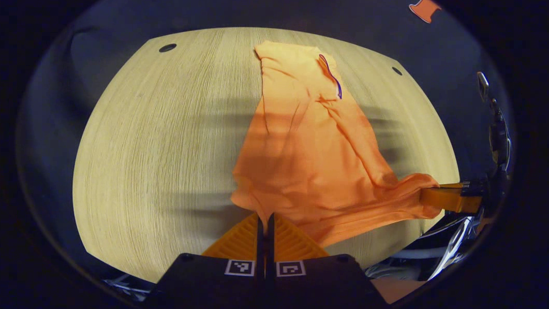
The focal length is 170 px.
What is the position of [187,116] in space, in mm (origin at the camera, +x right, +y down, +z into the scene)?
(-146, -71, 243)

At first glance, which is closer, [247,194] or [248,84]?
[247,194]

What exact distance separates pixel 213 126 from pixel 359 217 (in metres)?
0.261

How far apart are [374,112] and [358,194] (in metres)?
0.216

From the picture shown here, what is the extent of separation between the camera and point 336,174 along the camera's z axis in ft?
0.741

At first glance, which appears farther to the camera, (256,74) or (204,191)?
(256,74)

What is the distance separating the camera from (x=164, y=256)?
0.148 meters

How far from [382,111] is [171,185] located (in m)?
0.436

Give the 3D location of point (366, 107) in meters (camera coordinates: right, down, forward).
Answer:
(0.202, -0.112, 0.309)

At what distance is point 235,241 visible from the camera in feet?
0.328

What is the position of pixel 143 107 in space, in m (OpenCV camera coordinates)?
(-0.260, -0.103, 0.240)

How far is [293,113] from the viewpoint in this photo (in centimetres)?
26.4

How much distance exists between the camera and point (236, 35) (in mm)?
375

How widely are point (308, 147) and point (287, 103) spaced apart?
9.8 cm

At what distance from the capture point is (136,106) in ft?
0.782

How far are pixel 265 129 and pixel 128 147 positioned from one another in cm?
24.4

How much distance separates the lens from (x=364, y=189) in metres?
0.217

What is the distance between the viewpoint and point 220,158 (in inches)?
8.77

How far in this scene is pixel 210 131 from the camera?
23.7 cm

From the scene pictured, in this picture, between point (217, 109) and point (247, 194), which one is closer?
point (247, 194)

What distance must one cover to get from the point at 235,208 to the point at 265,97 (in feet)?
0.682
